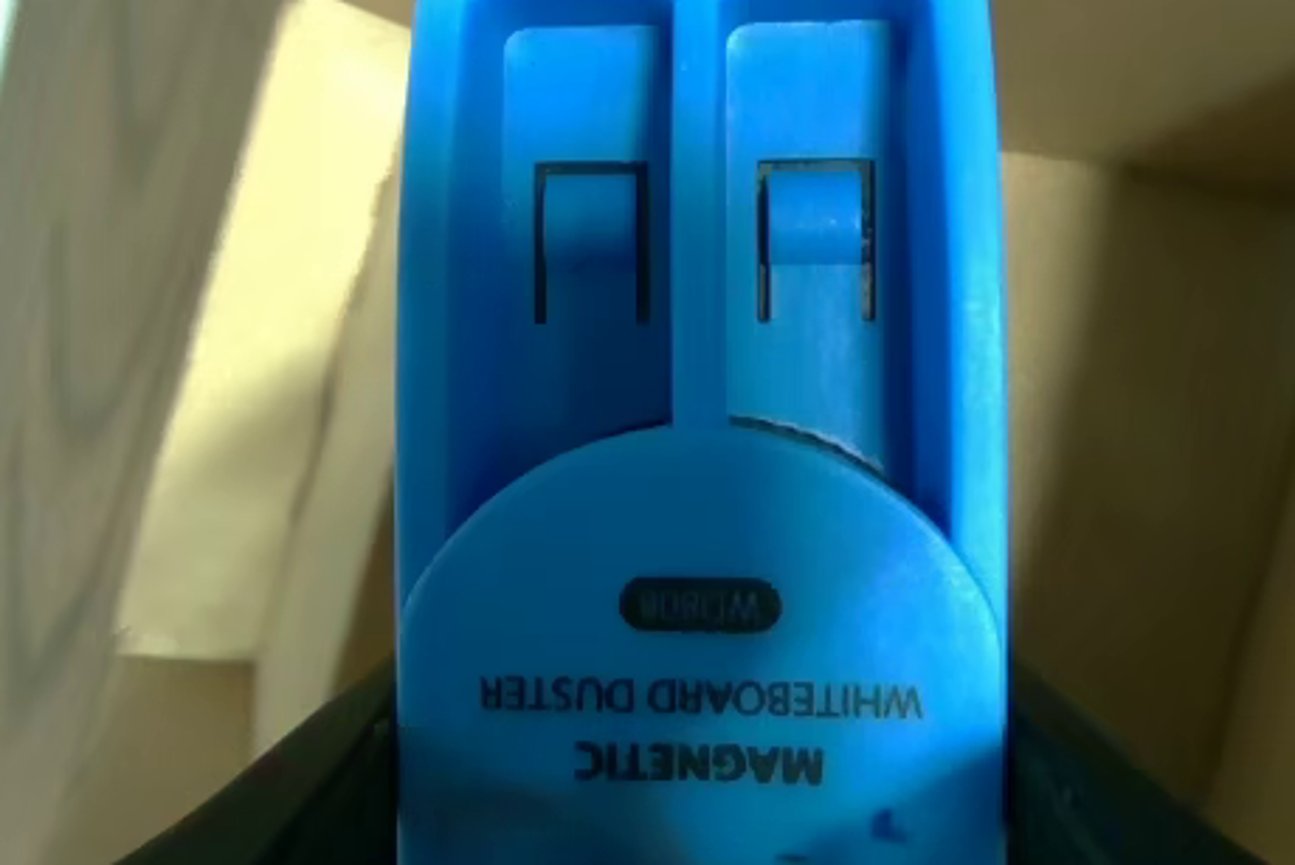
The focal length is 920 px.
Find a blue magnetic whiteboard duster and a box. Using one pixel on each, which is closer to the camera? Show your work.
Blue magnetic whiteboard duster: pixel (702, 497), depth ≈ 7.1 cm
Box: pixel (1285, 708), depth ≈ 15.4 cm
Comparison: 7.1 < 15.4
Closer to the camera: blue magnetic whiteboard duster
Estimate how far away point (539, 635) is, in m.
0.071
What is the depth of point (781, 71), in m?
0.082
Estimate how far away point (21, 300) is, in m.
0.365
